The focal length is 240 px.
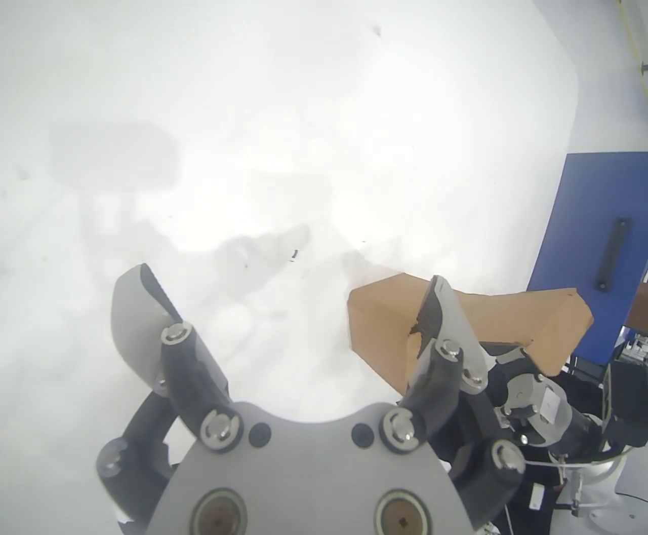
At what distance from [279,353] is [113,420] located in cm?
14.3

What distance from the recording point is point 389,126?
9.01 inches

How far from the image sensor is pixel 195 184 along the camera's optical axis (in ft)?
0.555

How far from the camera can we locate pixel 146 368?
7.0cm

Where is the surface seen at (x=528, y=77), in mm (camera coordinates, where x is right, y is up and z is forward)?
(302, 269, 309)

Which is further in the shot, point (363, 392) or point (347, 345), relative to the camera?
point (363, 392)

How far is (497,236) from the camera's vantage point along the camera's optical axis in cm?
36.9

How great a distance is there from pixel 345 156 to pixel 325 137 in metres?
0.024

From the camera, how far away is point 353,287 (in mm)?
260

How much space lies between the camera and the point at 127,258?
161 mm

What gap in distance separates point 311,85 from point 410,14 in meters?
0.131

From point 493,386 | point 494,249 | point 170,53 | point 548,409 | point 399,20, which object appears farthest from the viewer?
point 494,249

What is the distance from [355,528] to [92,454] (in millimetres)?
253

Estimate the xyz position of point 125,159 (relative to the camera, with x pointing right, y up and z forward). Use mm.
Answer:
(-120, 69, 147)

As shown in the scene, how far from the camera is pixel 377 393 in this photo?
329 mm

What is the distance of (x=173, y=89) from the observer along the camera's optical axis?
0.149 meters

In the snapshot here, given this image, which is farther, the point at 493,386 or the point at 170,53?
the point at 493,386

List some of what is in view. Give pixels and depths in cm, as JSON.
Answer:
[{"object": "table", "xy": [253, 127], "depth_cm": 17.7}, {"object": "carton", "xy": [380, 314], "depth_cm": 22.0}]
